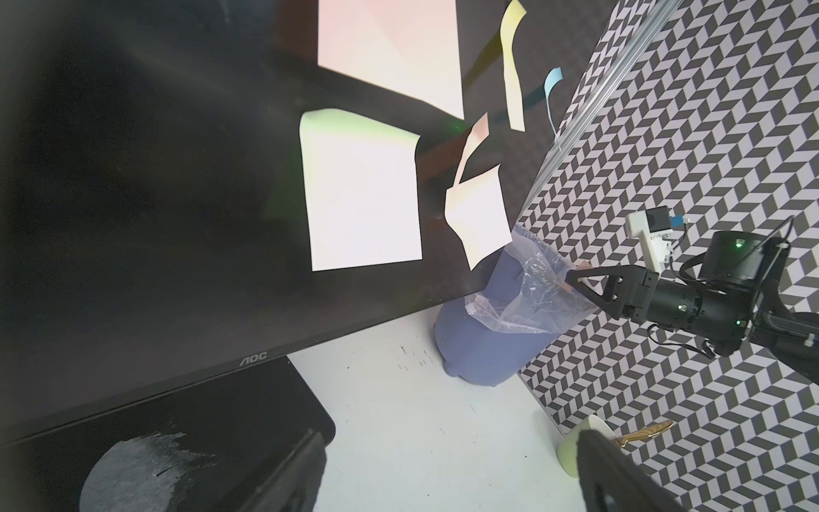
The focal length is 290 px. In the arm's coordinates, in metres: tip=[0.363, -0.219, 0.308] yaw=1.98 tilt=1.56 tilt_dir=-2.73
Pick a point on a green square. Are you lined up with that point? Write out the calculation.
Green square: at (364, 195)
Spot straight below the gripper: below the picture
Offset right in the picture: about -0.059 m
Offset up in the picture: about 0.117 m
Picture right, in the arm's axes = (cos(yaw), sin(yaw)) = (cos(1.98), sin(1.98)) = (-0.398, 0.917)
Picture up, in the arm's axes = (-sin(yaw), cos(yaw)) = (-0.917, -0.398)
Move = offset right * picture right + offset up * picture up = -0.059 * (-0.398, 0.917) + 0.117 * (-0.917, -0.398) = (-0.084, -0.101) m
Goal = tip + move = (0.363, -0.219) + (-0.084, -0.101) = (0.279, -0.320) m
Distance to move = sqrt((-0.084)^2 + (-0.101)^2) = 0.131 m
Lined up (within 0.02 m)? 0.131 >= 0.02, so no
